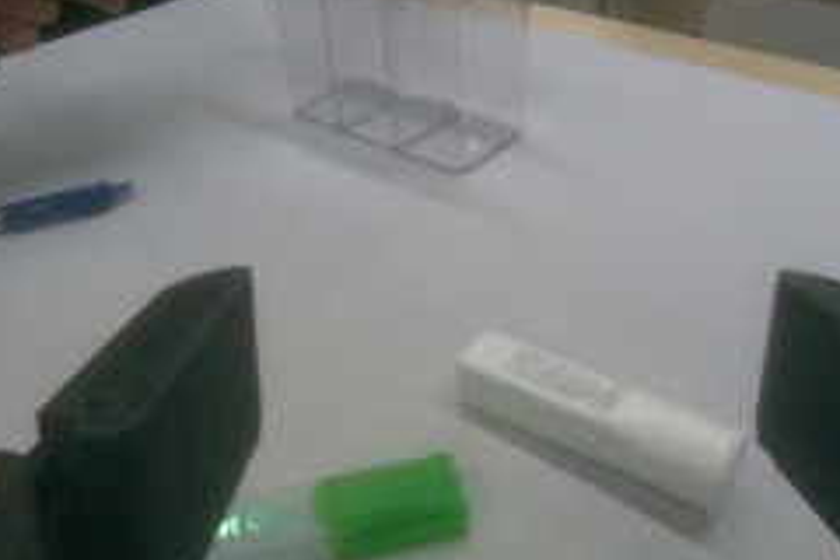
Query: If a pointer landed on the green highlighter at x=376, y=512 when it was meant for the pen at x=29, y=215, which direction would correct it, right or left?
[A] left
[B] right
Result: A
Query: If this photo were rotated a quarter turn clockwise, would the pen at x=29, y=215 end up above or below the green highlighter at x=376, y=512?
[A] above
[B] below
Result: A
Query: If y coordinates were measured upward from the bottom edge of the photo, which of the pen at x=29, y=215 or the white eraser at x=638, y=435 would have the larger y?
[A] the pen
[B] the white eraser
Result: A
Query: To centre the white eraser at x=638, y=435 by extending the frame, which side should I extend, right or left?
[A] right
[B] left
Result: A
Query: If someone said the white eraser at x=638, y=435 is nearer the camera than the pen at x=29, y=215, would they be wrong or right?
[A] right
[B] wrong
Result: A
